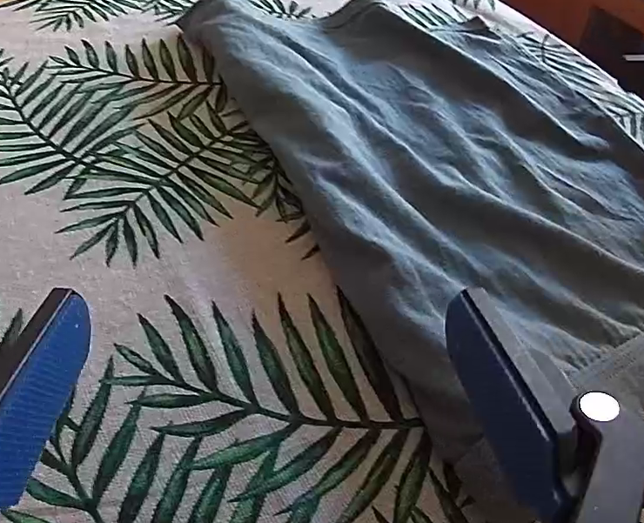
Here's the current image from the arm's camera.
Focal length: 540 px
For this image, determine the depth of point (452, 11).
That's 362mm.
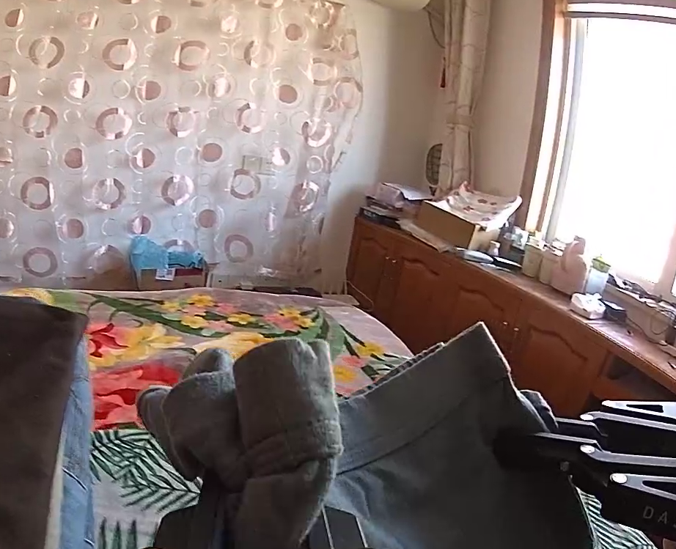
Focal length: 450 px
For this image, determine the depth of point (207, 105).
That's 1766mm.
